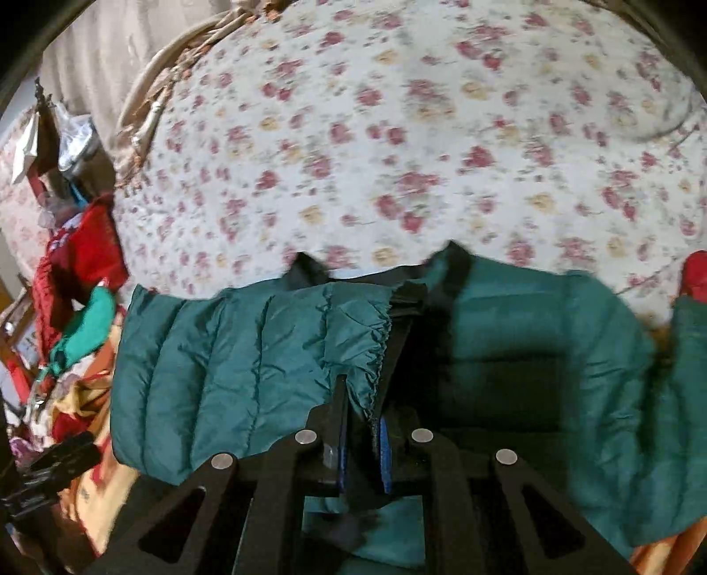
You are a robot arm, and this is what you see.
| depth reading for the spot at (331,151) (inches) | 10.8 |
| closer to camera (the spot at (460,222) vs the spot at (138,228)) | spot at (460,222) |
| foreground pick, the spot at (296,131) vs the spot at (409,128) | spot at (409,128) |
| the spot at (565,266) distance from viewpoint (inches) | 8.3 |
| measured depth of the spot at (427,113) (inches) | 8.8 |
| line length the spot at (427,113) to the spot at (460,222) (inches) | 5.0 |
